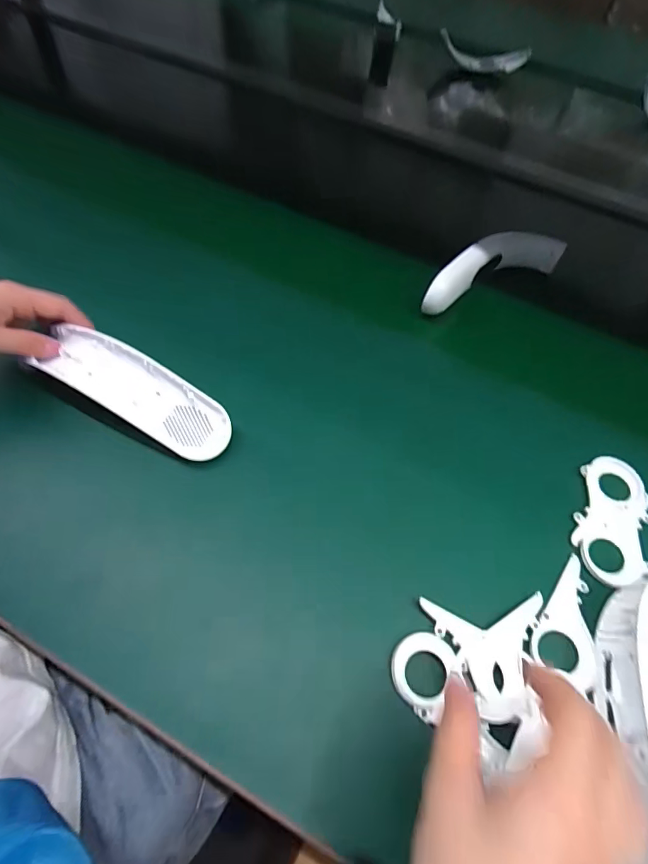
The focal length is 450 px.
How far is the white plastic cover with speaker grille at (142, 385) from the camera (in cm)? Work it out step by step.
Opposite edges: (52, 333), (230, 443)
Actual span: about 17.0 cm
Span in pixels = sqrt((230 - 52)^2 + (443 - 333)^2) = 209 px
Depth = focal length * actual span / span in pixels = 450 * 17.0 / 209 = 36.6 cm
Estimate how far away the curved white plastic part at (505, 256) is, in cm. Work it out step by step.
Opposite edges: (422, 298), (566, 245)
Actual span: about 17.7 cm
Span in pixels = sqrt((566 - 422)^2 + (298 - 245)^2) = 153 px
Depth = focal length * actual span / span in pixels = 450 * 17.7 / 153 = 52.1 cm
